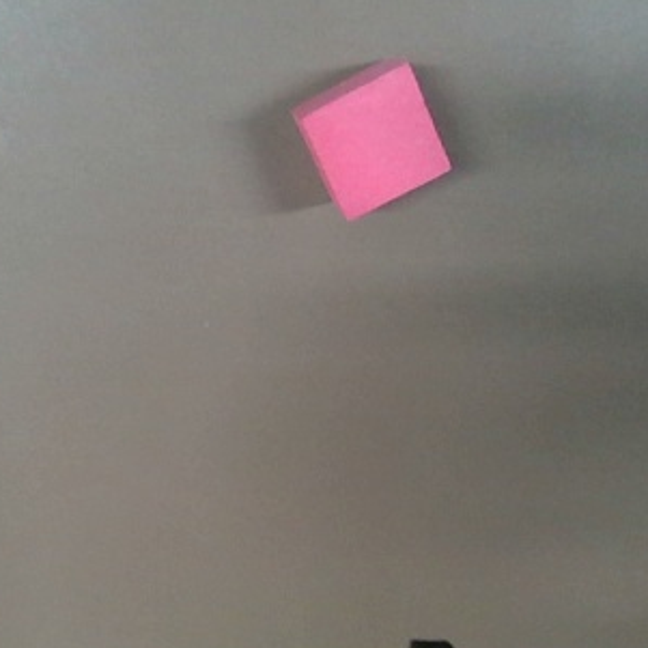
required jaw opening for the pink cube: 2.4 inches
